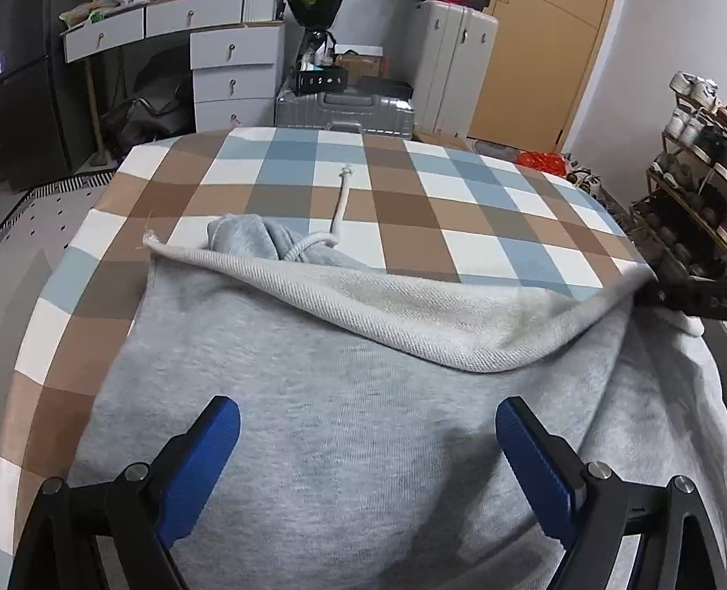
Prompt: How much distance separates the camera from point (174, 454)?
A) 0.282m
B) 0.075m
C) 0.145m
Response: B

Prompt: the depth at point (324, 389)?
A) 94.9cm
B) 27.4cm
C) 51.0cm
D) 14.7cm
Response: D

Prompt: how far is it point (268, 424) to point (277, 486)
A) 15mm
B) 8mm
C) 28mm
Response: C

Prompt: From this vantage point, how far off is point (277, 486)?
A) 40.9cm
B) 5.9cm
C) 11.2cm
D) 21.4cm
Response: C

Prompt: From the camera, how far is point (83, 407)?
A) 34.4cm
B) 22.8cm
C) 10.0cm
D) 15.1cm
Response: D

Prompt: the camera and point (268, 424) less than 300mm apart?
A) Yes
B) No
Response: A

